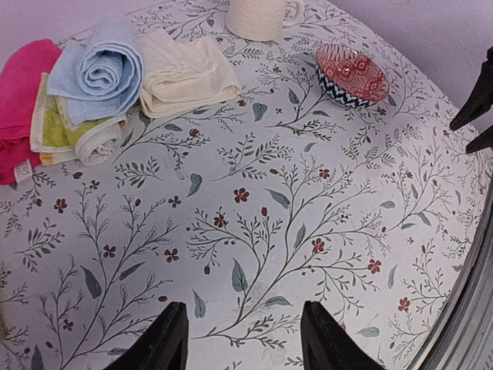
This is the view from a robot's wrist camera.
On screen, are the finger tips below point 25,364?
no

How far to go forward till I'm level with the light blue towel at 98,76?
17.7 centimetres

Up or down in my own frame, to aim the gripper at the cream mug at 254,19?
up

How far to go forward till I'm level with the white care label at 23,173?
15.3 centimetres

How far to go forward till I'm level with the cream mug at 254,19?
38.1 centimetres

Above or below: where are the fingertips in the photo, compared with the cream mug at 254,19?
below

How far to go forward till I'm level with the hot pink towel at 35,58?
23.0 centimetres

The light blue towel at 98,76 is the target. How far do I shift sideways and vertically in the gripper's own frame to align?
left 14.4 centimetres, then up 8.7 centimetres

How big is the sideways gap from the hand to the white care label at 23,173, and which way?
left 26.2 centimetres

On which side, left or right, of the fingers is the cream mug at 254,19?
right

